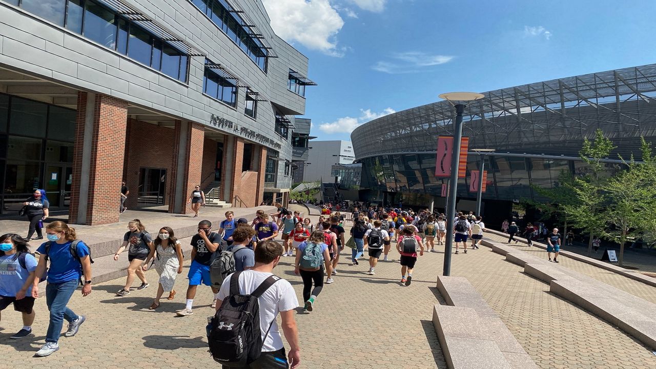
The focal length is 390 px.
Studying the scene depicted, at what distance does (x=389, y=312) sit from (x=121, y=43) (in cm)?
1391

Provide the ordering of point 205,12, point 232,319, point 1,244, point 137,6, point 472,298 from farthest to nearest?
1. point 205,12
2. point 137,6
3. point 472,298
4. point 1,244
5. point 232,319

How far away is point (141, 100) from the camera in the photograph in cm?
1590

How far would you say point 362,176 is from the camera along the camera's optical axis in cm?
7606

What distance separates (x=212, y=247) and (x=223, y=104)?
18.7 meters

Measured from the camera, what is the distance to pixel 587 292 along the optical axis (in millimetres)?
9234

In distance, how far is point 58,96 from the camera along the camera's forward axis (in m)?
15.6

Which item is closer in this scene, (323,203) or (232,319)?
(232,319)

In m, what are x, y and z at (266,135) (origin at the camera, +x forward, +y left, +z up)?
(33.50, 5.21, 4.17)

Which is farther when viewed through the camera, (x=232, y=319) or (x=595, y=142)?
(x=595, y=142)

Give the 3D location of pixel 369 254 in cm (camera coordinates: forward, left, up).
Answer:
(1130, -120, -201)

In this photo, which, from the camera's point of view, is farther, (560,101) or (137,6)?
(560,101)

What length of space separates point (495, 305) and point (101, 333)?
7.60m

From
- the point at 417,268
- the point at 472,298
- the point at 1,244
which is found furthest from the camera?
the point at 417,268

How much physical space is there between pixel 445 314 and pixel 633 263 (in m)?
27.5

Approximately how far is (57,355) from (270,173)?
113ft

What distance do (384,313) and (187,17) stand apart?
17223 millimetres

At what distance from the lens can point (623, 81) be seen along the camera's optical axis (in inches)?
1265

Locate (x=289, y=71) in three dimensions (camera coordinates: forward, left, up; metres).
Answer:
(39.28, 3.81, 11.28)

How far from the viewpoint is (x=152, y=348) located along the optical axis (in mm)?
5117

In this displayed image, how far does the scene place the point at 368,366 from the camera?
5.01 metres

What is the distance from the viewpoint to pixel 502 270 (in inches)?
531

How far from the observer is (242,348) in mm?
2725
